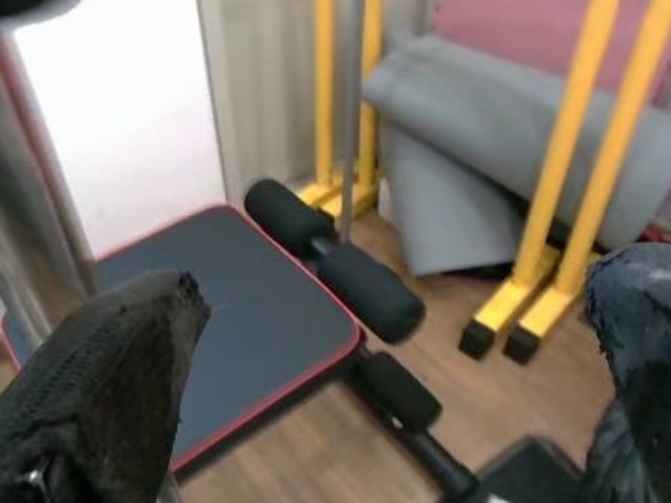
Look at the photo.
the depth at pixel (x=353, y=452) in mm? A rough figure will do.
=> Pixel (x=353, y=452) sits 1026 mm from the camera.
the depth at pixel (x=638, y=300) in mm? A rough figure will do.
=> Pixel (x=638, y=300) sits 85 mm from the camera.
the depth at pixel (x=600, y=44) in mm? A rough figure will do.
=> Pixel (x=600, y=44) sits 873 mm from the camera.
the depth at pixel (x=642, y=143) in mm? A rough figure will do.
=> Pixel (x=642, y=143) sits 1041 mm from the camera.
